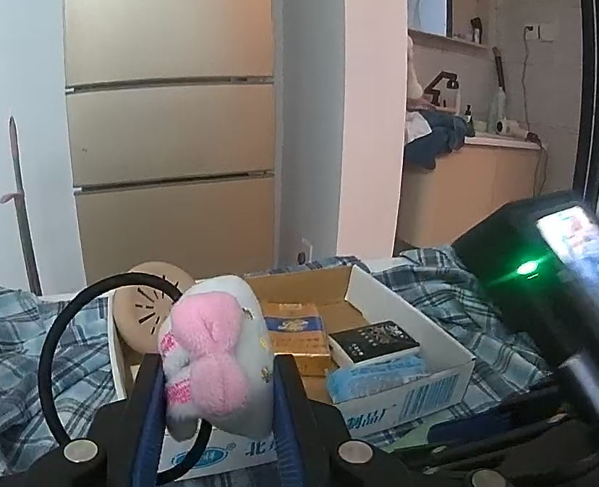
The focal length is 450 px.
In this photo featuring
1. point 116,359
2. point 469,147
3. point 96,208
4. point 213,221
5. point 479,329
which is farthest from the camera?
point 469,147

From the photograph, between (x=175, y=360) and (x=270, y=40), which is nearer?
(x=175, y=360)

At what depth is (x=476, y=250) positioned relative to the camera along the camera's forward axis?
5.57 inches

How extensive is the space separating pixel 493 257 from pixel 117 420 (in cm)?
11.9

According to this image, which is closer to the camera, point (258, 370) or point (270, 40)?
point (258, 370)

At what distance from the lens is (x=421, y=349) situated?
0.35 meters

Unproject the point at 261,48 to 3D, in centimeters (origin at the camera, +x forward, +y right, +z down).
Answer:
(104.9, -8.2, -49.2)

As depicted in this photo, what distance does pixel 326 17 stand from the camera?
1.28 metres

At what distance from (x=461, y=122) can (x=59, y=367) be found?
1.46 m

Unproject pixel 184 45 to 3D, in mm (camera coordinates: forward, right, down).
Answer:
(963, -258, -477)

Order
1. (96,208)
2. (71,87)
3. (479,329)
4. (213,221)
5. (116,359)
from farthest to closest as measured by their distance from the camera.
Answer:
(213,221), (96,208), (71,87), (479,329), (116,359)

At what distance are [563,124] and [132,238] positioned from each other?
73.76 inches

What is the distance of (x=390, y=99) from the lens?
52.61 inches

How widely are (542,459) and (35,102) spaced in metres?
1.59

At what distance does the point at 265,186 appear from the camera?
116.6 centimetres

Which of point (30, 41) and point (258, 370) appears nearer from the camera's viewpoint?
point (258, 370)

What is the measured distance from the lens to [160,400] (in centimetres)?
9.6

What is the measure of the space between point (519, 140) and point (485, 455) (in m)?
1.87

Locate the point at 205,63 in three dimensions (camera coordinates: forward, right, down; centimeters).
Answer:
(99.9, -21.4, -43.8)

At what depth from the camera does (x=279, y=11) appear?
1540 millimetres

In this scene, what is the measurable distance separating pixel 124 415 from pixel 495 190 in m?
1.79

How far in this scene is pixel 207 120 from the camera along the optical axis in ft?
3.44

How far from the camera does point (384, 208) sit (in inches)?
57.65
